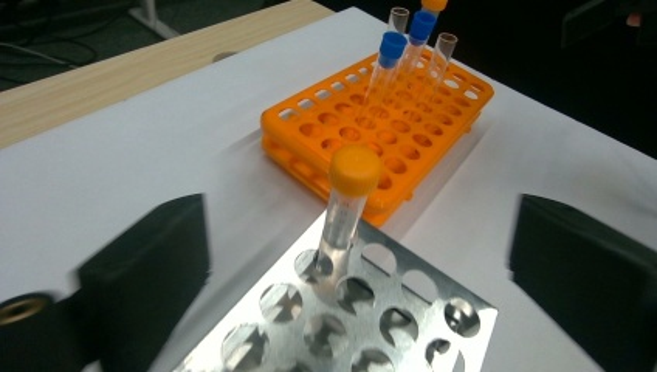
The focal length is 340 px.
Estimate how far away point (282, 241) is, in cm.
25.0
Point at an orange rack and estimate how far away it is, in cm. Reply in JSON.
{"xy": [310, 124], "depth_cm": 26.6}
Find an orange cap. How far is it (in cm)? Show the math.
Pixel: (354, 171)
Edges: (329, 171), (380, 171)
Size in pixels = 380 − 329 = 51 px
True size ≈ 2.1 cm
Depth = focal length × true size / size in pixels = 340 × 2.1 / 51 = 14.0 cm
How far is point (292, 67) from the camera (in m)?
0.398
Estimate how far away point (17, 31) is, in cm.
137.2
